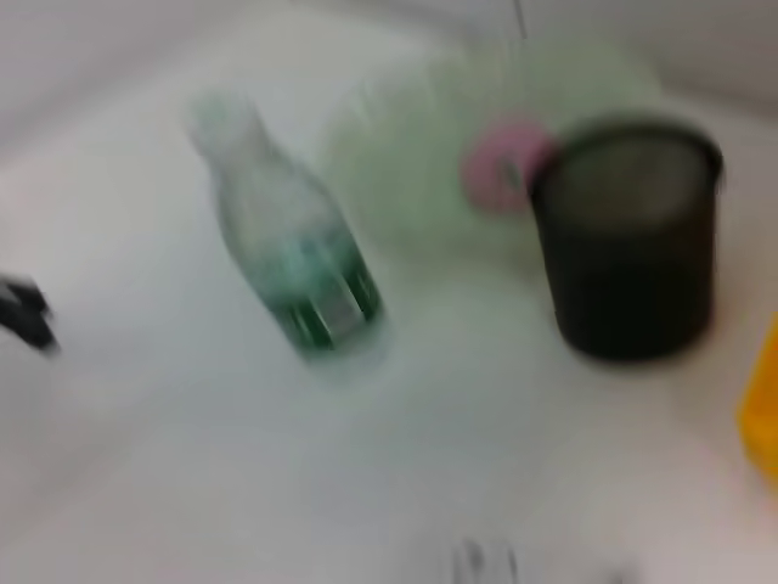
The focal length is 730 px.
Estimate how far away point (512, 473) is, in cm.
35.8
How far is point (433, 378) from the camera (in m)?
0.414
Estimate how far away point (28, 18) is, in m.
0.767
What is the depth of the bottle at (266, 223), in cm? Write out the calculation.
Actual span ≈ 5.5 cm
Opposite edges: (227, 248), (324, 189)
Span in the image = √((324 − 227)² + (248 − 189)²) = 114 px
Distance from the camera = focal length × actual span / span in the image = 730 × 5.5 / 114 = 35.2 cm
